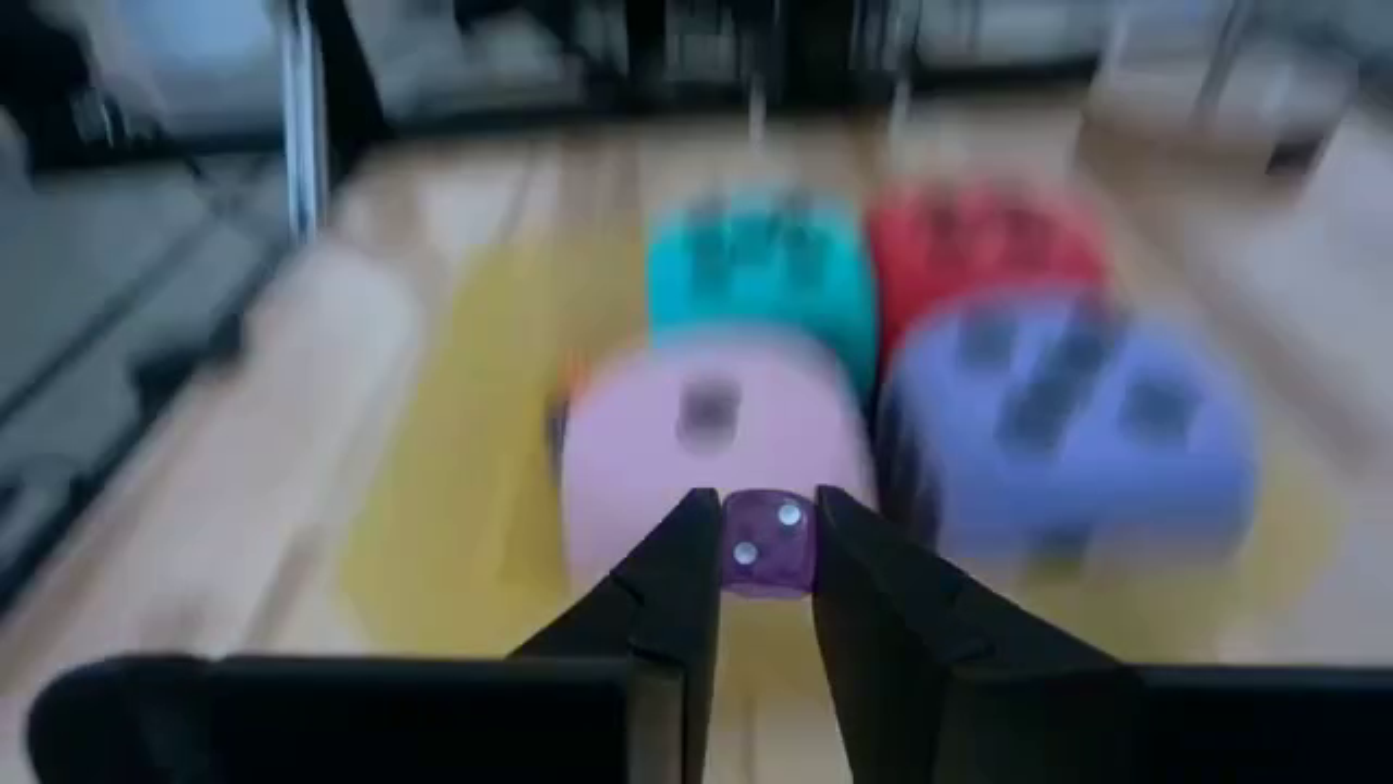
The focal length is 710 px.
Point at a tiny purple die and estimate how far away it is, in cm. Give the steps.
Pixel: (765, 543)
Edge pixels: (769, 491), (769, 597)
Span in pixels = 597 - 491 = 106 px
True span: about 1.5 cm
Distance = focal length * true span / span in pixels = 710 * 1.5 / 106 = 10.0 cm
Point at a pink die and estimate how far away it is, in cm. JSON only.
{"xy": [708, 445], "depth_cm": 18.2}
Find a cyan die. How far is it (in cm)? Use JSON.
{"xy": [760, 260], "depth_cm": 24.4}
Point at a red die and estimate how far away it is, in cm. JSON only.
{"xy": [984, 240], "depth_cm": 23.9}
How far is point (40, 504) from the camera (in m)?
0.297
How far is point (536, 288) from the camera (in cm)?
32.5
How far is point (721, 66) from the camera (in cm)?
56.0
